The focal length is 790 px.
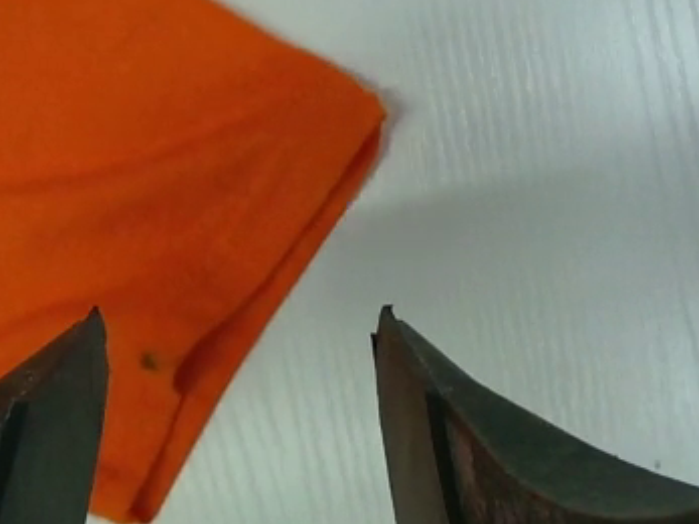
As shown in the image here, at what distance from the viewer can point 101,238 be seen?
23.1 cm

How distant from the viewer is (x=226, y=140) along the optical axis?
0.219m

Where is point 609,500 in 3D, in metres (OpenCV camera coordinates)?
(0.022, 0.020, 0.071)

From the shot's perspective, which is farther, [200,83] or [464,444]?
[200,83]

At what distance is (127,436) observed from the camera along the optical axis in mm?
241

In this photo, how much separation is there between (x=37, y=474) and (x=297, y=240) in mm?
128

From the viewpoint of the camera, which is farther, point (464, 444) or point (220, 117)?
point (220, 117)

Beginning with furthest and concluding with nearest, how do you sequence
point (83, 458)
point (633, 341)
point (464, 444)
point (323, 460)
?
1. point (323, 460)
2. point (633, 341)
3. point (83, 458)
4. point (464, 444)

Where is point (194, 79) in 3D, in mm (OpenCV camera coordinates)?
(-43, -51, 216)

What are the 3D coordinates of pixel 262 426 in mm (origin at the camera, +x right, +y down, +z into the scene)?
(-26, 49, 235)

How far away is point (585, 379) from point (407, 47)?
98 millimetres

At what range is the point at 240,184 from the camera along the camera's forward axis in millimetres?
221

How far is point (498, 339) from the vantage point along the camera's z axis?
21.7 cm

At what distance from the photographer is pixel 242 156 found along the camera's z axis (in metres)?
0.219

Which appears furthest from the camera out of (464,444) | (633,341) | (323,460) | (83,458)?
(323,460)

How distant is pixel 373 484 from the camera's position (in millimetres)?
232

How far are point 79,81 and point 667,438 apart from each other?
187 millimetres

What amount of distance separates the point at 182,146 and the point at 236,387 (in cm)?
7.3

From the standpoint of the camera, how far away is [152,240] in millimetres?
229

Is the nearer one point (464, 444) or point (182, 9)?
point (464, 444)

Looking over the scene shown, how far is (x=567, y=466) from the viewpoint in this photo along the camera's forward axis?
84mm

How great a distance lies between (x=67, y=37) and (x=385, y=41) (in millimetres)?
92

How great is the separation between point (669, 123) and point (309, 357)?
112mm
